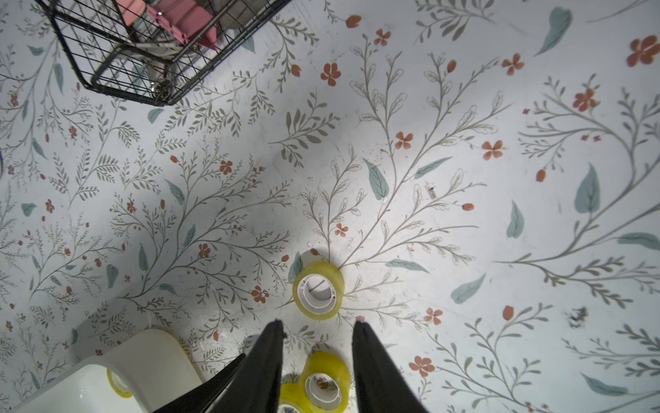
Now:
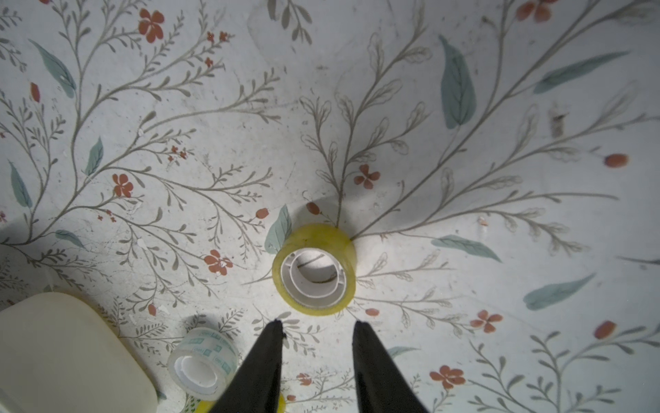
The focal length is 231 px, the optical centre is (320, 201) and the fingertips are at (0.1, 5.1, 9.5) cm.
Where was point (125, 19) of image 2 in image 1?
[213, 165]
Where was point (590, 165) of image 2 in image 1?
[456, 210]
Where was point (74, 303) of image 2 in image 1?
[166, 335]
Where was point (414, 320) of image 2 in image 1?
[388, 321]
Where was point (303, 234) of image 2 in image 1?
[309, 267]
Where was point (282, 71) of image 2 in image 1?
[290, 181]
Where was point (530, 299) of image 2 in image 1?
[455, 296]
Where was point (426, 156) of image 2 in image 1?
[370, 215]
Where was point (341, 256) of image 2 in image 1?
[331, 278]
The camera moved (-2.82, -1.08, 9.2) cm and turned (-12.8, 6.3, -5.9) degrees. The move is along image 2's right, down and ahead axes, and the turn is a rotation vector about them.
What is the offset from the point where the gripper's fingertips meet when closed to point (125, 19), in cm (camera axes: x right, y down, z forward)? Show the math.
Same point in image 1: (213, 165)
Lens distortion: small, but non-square pixels can throw off triangulation
Depth by eye: about 11.6 cm
Right of the camera: about -9.8 cm
Down from the camera: about -8.6 cm
From the fingertips = (right, down, depth) - fingertips = (-9.8, -8.6, 11.6) - (0.1, 5.1, 9.5) = (-9.9, -13.7, 2.1) cm
Between the fingers? no
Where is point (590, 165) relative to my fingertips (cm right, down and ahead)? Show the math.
Same point in image 1: (456, 210)
Lens distortion: small
With the camera's turn undone = (456, 210) rotated by (12.8, -6.3, 5.9) degrees = (426, 171)
Shift in x = 426 - 590 = -164 px
Pixels from centre = 426 - 320 = 106 px
Depth = (focal length * move right - pixels from centre * move ahead) / shift = (231 * (-2.82) - 106 * 9.2) / (-164) = (-651.42 - 975.2) / (-164) = -1626.62 / (-164) = 9.9 cm
Right of the camera = (x - centre x) * depth / focal length = (590 - 320) * 9.9 / 231 = 11.6 cm
Down from the camera = (y - centre y) * depth / focal length = (165 - 201) * 9.9 / 231 = -1.5 cm
From the fingertips = (right, down, depth) - fingertips = (11.6, -1.5, 9.9) - (0.1, 5.1, 9.5) = (11.5, -6.6, 0.4) cm
Between the fingers? no
